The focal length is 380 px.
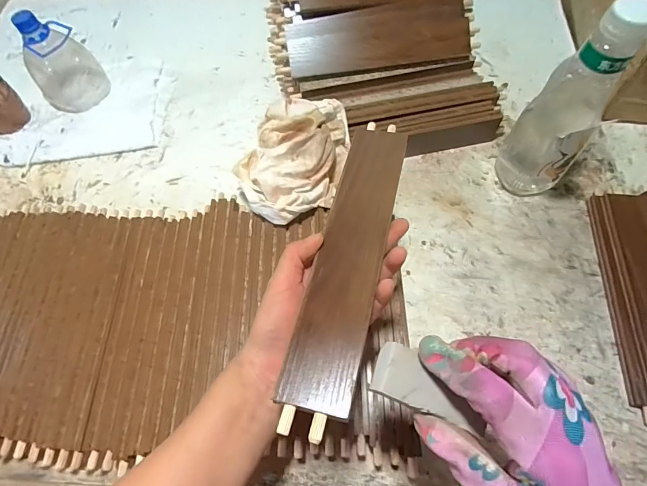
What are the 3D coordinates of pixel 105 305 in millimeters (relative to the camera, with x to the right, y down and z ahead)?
(-247, 70, 435)

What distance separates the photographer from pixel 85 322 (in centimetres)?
42.7

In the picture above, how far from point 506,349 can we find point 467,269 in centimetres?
29.3

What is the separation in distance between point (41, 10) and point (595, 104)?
0.972 m

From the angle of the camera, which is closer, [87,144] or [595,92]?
[595,92]

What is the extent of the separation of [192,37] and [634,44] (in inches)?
26.31

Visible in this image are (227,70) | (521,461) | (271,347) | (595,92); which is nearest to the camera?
(521,461)

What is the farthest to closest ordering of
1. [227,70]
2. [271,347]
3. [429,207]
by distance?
[227,70], [429,207], [271,347]

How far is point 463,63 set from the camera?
1.872ft

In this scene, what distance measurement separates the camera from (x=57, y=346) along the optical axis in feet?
1.366

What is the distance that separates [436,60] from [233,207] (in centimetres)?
36.1

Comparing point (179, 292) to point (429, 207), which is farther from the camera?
point (429, 207)

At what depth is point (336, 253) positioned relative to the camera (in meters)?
0.295

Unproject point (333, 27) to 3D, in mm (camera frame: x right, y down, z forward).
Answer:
(15, -313, 560)

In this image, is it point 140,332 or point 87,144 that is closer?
point 140,332

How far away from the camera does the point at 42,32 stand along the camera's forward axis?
56.1cm

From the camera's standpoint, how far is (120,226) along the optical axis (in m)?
0.477

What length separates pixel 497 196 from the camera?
21.02 inches

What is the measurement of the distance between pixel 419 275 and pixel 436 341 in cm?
27.7

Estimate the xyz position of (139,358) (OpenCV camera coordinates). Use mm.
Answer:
(-194, 122, 405)

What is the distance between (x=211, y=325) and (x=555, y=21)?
2.589 feet

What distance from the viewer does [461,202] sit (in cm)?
53.2

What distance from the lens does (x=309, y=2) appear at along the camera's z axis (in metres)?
0.568
